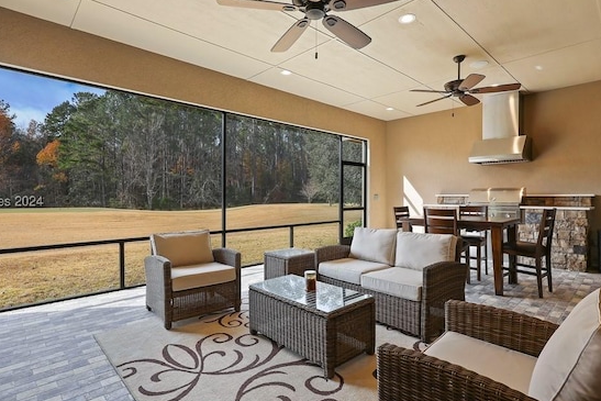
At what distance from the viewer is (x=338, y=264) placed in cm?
354

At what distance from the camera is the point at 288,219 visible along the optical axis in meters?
5.90

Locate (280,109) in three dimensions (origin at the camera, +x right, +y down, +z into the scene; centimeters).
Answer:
(-34, -158, 564)

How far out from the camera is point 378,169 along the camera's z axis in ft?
25.2

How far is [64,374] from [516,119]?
23.0ft

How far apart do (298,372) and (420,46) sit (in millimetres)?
3792

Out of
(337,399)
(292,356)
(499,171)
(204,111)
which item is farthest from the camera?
(499,171)

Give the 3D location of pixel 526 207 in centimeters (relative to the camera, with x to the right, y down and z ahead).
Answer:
(393, 11, 552)

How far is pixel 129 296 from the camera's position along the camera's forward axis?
4015 mm

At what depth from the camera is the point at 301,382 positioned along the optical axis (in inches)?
84.4

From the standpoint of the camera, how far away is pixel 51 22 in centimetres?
347

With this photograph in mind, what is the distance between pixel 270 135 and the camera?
18.7 feet

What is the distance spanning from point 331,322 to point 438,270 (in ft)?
3.68

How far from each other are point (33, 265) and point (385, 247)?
384cm

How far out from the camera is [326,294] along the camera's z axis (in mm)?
2614

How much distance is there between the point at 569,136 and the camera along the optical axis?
5442mm

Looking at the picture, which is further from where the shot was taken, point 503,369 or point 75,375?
point 75,375

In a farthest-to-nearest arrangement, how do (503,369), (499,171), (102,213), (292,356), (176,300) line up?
(499,171), (102,213), (176,300), (292,356), (503,369)

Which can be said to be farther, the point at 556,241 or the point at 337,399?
the point at 556,241

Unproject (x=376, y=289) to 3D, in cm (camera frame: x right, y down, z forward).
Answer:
(71, 83, 299)

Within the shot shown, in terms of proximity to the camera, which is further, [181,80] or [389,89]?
[389,89]

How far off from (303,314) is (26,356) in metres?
2.18

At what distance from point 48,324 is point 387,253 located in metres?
3.41
